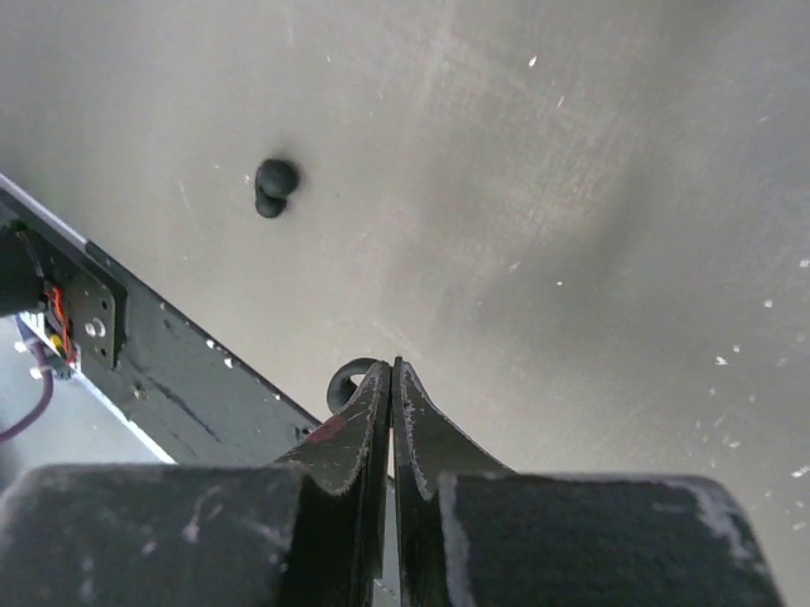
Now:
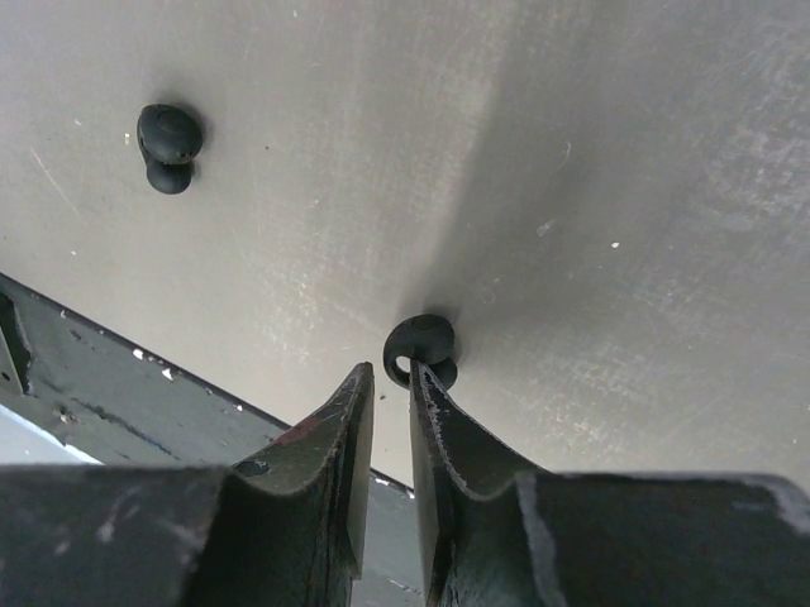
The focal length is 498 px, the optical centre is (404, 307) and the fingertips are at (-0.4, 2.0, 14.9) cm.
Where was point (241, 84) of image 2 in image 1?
[329, 152]
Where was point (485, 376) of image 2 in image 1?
[465, 381]
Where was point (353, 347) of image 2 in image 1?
[372, 349]
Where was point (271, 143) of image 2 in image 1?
[342, 191]
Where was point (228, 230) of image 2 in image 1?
[300, 250]
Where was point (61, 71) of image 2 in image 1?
[215, 133]
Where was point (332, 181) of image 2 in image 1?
[378, 221]
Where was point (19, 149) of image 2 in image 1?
[170, 181]
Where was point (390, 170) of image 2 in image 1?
[416, 217]
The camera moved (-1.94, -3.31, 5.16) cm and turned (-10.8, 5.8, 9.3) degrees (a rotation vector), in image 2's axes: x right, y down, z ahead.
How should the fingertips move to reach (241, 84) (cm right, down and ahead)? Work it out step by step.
Match in image 1: (329, 152)
Lens distortion: small
With the camera's turn undone = (329, 152) rotated by (10.8, -5.8, -9.3) degrees = (233, 57)
Shift in y = 57 - 84 = -27 px
Pixels from centre = 57 - 307 = -250 px
Depth = (focal length * move down - pixels from centre * move ahead) / shift = (498 * (-3.31) - (-250) * 5.16) / (-27) = (-1648.38 - (-1290)) / (-27) = -358.38 / (-27) = 13.3 cm
Right of the camera = (x - centre x) * depth / focal length = (241 - 404) * 13.3 / 498 = -4.4 cm
Down from the camera = (y - centre y) * depth / focal length = (84 - 307) * 13.3 / 498 = -6.0 cm
From the fingertips = (right, down, depth) - fingertips = (-4.4, -6.0, 13.3) - (-0.4, 2.0, 14.9) = (-4.0, -8.0, -1.6) cm
Would closing now pinch that exact spot? no
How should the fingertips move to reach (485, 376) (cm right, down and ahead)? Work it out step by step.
Match in image 1: (465, 381)
Lens distortion: small
With the camera's turn undone = (465, 381) rotated by (10.8, -5.8, -9.3) degrees = (417, 280)
Shift in y = 280 - 376 = -96 px
Pixels from centre = 280 - 307 = -27 px
Depth = (focal length * move down - pixels from centre * move ahead) / shift = (498 * (-3.31) - (-27) * 5.16) / (-96) = (-1648.38 - (-139.32)) / (-96) = -1509.06 / (-96) = 15.7 cm
Right of the camera = (x - centre x) * depth / focal length = (485 - 404) * 15.7 / 498 = 2.6 cm
Down from the camera = (y - centre y) * depth / focal length = (376 - 307) * 15.7 / 498 = 2.2 cm
From the fingertips = (right, down, depth) - fingertips = (2.6, 2.2, 15.7) - (-0.4, 2.0, 14.9) = (3.0, 0.2, 0.8) cm
Would closing now pinch that exact spot? maybe
